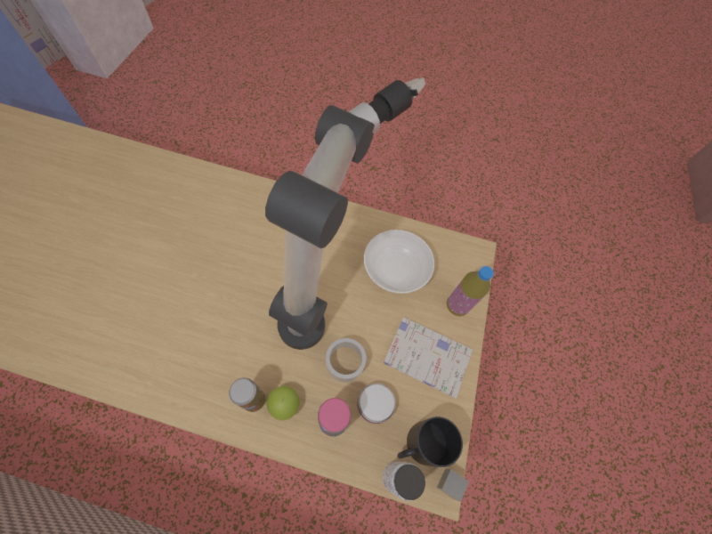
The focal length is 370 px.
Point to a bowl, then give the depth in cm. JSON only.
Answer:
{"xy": [399, 261], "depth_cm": 104.1}

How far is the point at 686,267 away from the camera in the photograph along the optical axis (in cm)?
182.9

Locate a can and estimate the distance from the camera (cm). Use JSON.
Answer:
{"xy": [246, 394], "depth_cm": 73.5}

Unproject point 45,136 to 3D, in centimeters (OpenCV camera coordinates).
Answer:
(-95.7, -40.2, 115.6)

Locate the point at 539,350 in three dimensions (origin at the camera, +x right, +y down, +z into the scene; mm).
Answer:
(779, 353, 1589)

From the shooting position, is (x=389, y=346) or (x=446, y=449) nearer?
(x=446, y=449)

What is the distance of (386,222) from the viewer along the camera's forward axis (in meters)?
1.100

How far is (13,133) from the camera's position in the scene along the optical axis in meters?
1.152

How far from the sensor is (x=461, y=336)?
95.9 centimetres

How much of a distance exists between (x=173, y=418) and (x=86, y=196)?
0.694 metres

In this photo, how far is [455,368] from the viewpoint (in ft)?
2.991

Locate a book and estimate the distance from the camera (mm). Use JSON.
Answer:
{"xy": [429, 357], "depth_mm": 920}

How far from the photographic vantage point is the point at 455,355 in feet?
3.040

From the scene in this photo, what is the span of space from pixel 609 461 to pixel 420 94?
204.0 centimetres

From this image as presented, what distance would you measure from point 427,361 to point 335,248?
389 millimetres

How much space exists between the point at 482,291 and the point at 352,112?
1.584 ft

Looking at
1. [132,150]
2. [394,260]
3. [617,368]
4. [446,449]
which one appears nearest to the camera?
[446,449]

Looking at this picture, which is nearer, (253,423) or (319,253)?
(319,253)

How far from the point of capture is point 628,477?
1.391 metres

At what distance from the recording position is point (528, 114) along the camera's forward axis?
2245 mm
